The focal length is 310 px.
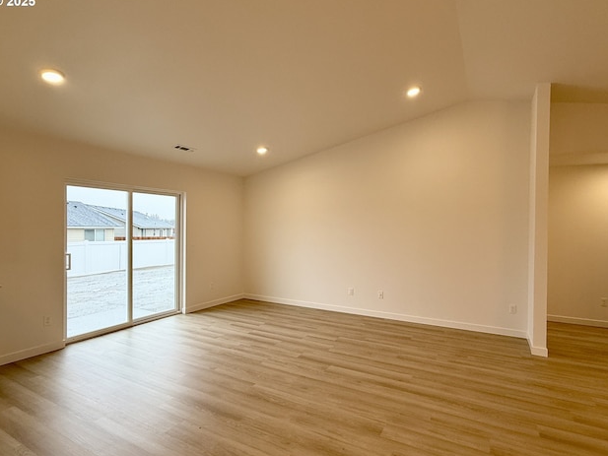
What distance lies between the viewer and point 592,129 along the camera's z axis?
13.0 ft

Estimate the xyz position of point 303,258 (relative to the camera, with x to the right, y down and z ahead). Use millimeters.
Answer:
(-16, 584, 5943)

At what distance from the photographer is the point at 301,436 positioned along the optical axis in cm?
217

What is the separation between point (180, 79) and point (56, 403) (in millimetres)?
3097

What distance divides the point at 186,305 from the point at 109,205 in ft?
6.89

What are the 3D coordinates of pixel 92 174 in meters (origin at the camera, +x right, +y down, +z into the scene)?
(-2.85, -0.72, 4.21)

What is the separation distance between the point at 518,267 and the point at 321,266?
9.86 feet

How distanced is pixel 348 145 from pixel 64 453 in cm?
510

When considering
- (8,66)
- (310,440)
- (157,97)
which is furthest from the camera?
(157,97)

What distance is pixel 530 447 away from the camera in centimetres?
204

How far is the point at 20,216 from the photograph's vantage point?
353 cm

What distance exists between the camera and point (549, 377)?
119 inches

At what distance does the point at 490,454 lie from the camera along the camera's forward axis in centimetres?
198

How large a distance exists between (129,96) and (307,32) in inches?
75.5

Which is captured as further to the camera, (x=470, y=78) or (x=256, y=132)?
(x=256, y=132)

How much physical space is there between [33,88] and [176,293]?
3.66 meters

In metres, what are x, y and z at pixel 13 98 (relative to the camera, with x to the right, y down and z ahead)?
(-2.75, -1.22, 2.97)

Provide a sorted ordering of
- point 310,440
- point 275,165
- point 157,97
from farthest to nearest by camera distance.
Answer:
point 275,165
point 157,97
point 310,440

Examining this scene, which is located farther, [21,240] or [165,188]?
[165,188]

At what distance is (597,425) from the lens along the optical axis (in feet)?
7.42

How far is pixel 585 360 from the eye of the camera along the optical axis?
341 centimetres

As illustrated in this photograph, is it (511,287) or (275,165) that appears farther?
(275,165)

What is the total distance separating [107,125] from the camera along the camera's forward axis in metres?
3.73
